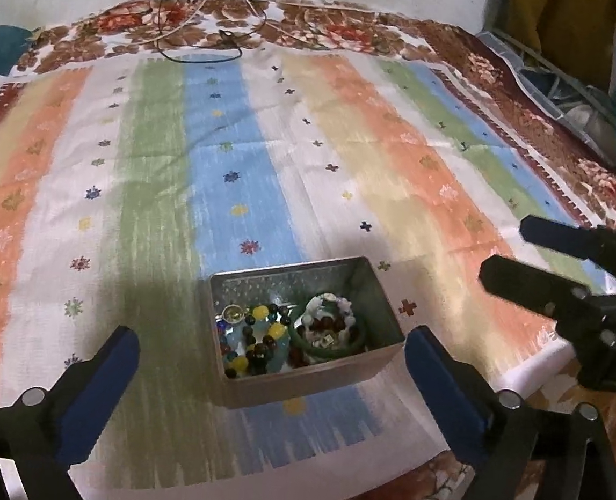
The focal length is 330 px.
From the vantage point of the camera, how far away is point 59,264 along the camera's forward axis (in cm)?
27.8

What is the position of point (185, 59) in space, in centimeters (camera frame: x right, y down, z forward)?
(-26.5, -42.8, 61.4)

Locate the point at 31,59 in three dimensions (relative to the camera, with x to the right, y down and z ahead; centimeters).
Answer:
(-71.7, -50.8, 52.8)

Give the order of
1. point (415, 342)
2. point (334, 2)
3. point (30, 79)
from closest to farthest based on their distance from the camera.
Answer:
1. point (415, 342)
2. point (30, 79)
3. point (334, 2)

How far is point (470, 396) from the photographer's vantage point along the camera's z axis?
0.07 m

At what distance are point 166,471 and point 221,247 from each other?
0.23 m

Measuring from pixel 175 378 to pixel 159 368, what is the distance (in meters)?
0.02

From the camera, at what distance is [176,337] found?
0.27m

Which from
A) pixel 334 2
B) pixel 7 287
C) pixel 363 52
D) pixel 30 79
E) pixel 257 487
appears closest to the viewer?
pixel 257 487

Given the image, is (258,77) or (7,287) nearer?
(7,287)

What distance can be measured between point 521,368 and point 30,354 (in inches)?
20.08

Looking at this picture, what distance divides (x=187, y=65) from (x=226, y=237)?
489 millimetres

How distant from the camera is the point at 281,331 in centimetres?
27.4

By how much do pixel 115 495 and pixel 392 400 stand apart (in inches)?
9.50

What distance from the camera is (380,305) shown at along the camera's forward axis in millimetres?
273

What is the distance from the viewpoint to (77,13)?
0.62 meters

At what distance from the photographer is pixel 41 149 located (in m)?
0.38

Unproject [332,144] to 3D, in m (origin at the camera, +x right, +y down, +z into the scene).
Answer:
(0.041, -0.164, 0.495)

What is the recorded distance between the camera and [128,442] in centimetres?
19.8

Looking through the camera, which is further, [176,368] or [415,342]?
[176,368]

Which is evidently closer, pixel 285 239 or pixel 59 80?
pixel 285 239

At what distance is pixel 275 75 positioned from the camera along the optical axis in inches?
24.19

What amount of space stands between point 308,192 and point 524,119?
0.87 meters
